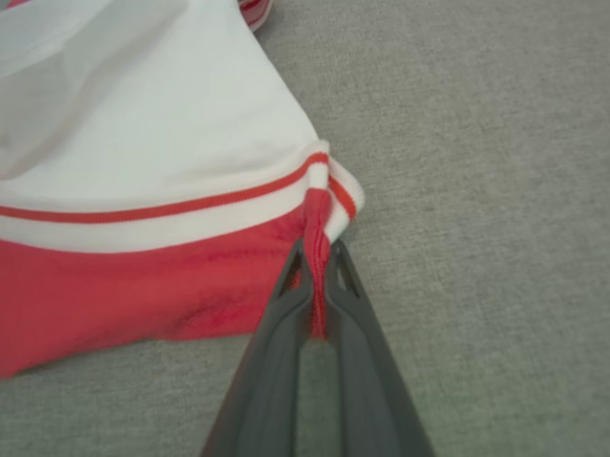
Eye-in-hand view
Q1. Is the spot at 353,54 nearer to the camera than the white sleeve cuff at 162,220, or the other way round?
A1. the white sleeve cuff at 162,220

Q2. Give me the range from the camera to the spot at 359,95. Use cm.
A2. approx. 13.7 cm

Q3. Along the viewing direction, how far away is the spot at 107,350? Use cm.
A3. approx. 10.9 cm

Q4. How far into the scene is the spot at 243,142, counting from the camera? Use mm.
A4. approx. 121 mm

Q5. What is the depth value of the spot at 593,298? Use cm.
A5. approx. 9.4 cm

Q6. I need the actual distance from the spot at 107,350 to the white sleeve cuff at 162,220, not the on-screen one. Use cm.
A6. approx. 4.6 cm

